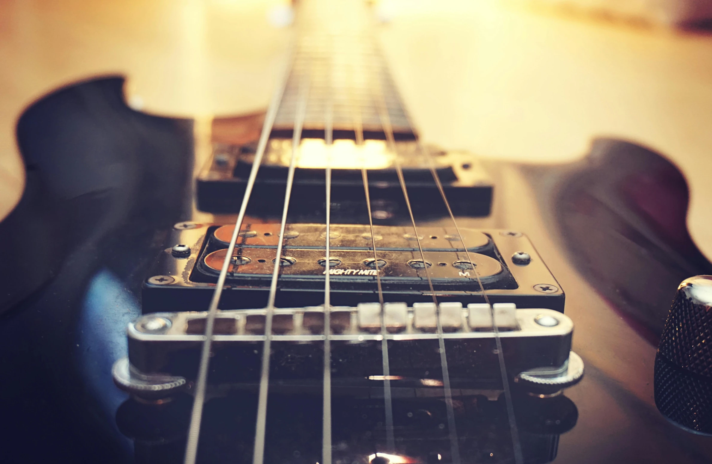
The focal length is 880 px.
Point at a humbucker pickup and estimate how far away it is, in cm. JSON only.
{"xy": [350, 266], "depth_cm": 19.2}
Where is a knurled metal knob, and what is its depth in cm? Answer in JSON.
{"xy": [145, 382], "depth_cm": 16.8}
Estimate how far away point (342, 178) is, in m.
0.259
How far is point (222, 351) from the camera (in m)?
0.167
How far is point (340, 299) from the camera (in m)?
0.181
